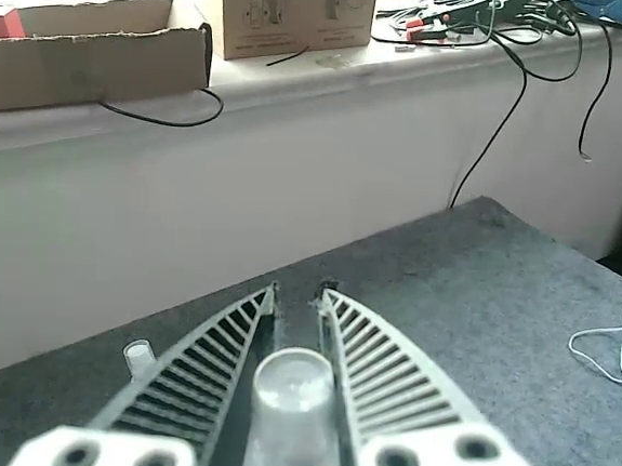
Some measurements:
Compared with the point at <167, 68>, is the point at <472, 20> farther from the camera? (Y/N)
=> Y
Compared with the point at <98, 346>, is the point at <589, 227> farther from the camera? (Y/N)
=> Y
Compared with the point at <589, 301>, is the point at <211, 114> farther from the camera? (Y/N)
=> N
